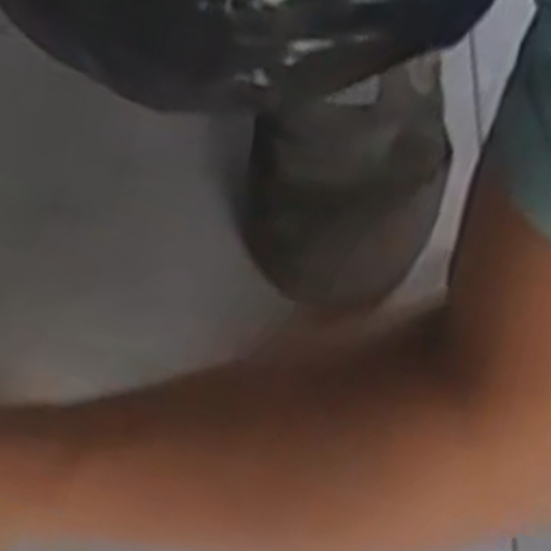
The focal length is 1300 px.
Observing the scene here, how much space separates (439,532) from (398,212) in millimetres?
301

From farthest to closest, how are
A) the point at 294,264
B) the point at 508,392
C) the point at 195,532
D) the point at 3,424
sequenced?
the point at 294,264 → the point at 3,424 → the point at 195,532 → the point at 508,392

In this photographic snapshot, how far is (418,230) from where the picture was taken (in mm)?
687

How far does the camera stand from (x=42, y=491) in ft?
1.550

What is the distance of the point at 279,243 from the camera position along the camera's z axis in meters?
0.678

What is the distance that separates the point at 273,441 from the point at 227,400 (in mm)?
26

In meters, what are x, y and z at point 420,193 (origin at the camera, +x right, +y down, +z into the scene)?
(0.075, -0.043, 0.688)

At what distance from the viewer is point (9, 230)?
0.715 m

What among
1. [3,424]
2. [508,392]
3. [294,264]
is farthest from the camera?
[294,264]

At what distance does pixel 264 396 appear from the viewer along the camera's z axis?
0.437 metres

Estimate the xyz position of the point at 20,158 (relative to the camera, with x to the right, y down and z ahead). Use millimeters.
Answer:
(-143, -65, 728)

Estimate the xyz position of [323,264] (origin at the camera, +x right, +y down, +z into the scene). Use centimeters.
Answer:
(2.4, -0.5, 67.9)

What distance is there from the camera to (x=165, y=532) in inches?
17.79

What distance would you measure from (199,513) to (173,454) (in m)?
0.022

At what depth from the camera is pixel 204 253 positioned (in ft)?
2.326

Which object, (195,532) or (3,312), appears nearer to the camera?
(195,532)

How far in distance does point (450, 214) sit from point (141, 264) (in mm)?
171

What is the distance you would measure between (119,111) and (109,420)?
0.307 metres

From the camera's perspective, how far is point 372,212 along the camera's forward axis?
678 millimetres

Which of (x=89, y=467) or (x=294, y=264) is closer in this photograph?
(x=89, y=467)

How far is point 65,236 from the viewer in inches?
28.25

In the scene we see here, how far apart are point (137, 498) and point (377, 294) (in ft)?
0.858
